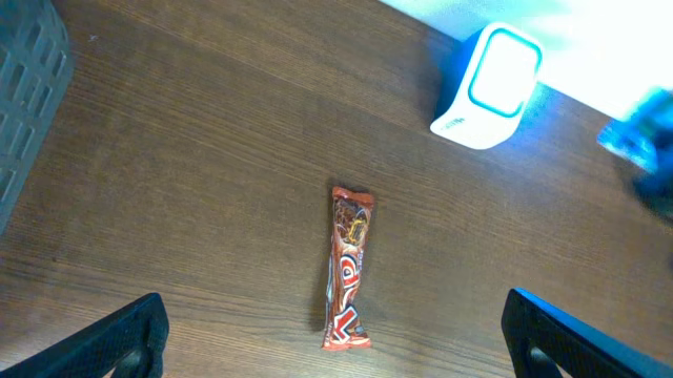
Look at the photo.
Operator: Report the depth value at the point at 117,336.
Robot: 74 millimetres.
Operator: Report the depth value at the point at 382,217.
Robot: 412 millimetres.
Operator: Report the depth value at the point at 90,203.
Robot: 323 millimetres.
